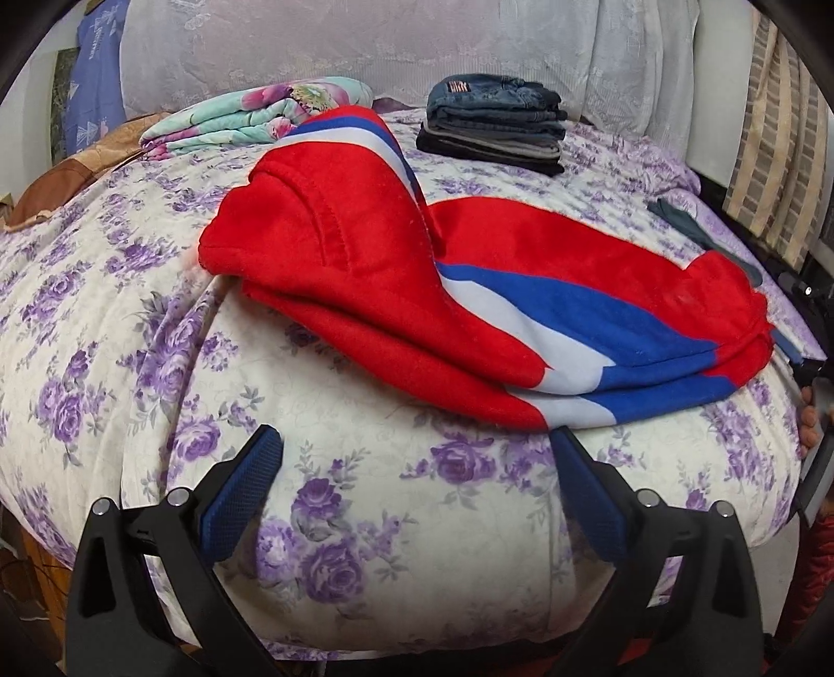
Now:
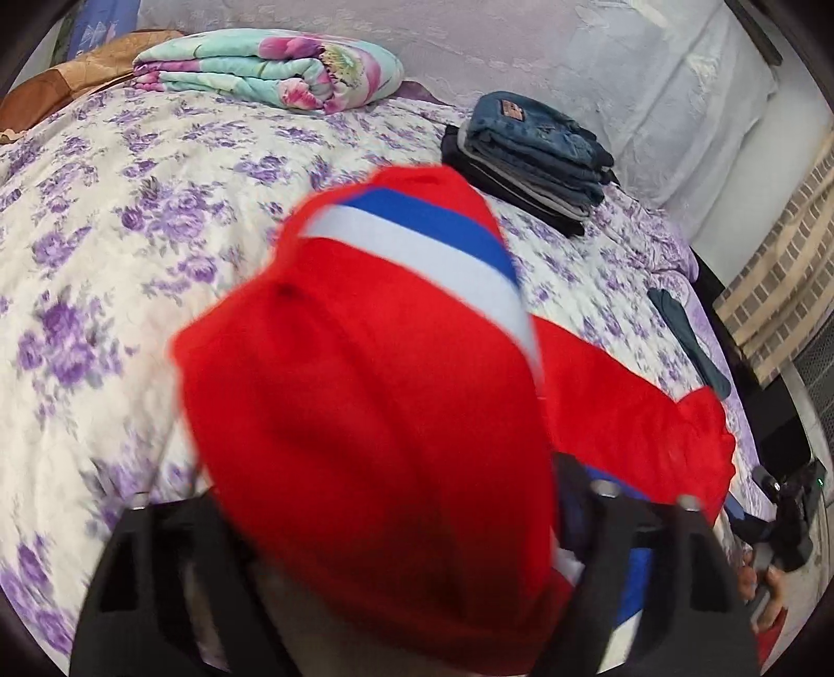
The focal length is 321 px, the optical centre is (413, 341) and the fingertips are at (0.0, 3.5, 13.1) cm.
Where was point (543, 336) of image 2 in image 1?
[488, 205]
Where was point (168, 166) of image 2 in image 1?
[198, 183]
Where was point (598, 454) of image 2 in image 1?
[571, 279]
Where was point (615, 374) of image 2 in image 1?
[587, 234]
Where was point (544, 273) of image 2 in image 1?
[512, 191]
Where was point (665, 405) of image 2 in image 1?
[664, 264]
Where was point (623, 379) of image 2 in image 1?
[598, 238]
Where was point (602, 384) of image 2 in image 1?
[565, 235]
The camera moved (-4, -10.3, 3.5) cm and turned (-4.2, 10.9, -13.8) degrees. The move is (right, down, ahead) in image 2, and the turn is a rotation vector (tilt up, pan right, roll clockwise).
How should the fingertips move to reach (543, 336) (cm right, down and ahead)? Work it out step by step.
In image 1: (488, 205)
Lens distortion: too large to triangulate
Estimated depth ≈ 18.7 cm
Right of the camera ≈ 8.0 cm
Down from the camera ≈ -0.3 cm
Offset = (right, down, depth) - fingertips = (8.0, -0.3, 18.7) - (0.0, 3.5, 13.1) = (8.0, -3.8, 5.6) cm
Would the fingertips close on that exact spot? no
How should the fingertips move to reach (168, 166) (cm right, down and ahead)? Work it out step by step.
In image 1: (198, 183)
Lens distortion: too large to triangulate
Estimated depth ≈ 15.2 cm
Right of the camera ≈ -17.5 cm
Down from the camera ≈ -12.5 cm
Offset = (right, down, depth) - fingertips = (-17.5, -12.5, 15.2) - (0.0, 3.5, 13.1) = (-17.5, -16.0, 2.1) cm
Would the fingertips close on that exact spot? no
